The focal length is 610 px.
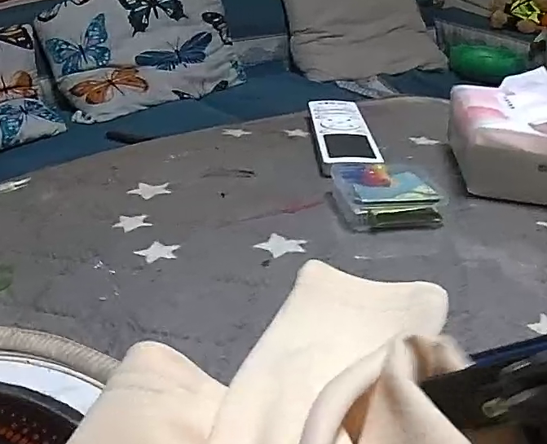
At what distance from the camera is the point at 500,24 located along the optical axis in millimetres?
2218

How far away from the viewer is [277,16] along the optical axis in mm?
2150

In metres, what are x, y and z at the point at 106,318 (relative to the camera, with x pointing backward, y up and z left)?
(-0.296, -0.046, 0.084)

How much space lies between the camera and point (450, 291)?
0.32 metres

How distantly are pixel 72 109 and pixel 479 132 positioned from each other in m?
1.58

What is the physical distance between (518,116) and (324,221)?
172mm

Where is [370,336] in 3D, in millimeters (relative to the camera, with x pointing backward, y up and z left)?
(-260, -49, -42)

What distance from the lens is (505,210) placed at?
0.41 m

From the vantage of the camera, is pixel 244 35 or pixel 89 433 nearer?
pixel 89 433

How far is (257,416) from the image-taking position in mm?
202

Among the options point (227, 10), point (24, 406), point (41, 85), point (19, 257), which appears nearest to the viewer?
point (24, 406)

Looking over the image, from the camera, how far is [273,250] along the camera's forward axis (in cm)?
35.4

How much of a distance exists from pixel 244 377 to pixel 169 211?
0.20 m

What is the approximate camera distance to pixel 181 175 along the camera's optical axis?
0.46 meters

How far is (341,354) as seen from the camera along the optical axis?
24.7cm

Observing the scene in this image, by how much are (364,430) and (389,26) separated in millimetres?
2270

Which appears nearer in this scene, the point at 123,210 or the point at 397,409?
the point at 397,409

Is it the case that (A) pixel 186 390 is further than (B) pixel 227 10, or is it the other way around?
(B) pixel 227 10

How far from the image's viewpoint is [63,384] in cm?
25.7

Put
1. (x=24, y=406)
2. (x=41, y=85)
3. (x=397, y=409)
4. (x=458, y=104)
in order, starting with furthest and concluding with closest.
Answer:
1. (x=41, y=85)
2. (x=458, y=104)
3. (x=24, y=406)
4. (x=397, y=409)

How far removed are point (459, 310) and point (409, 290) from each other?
0.112 ft

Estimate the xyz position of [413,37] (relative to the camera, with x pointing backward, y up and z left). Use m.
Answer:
(-2.266, 0.739, -0.527)

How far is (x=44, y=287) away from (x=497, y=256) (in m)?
0.27
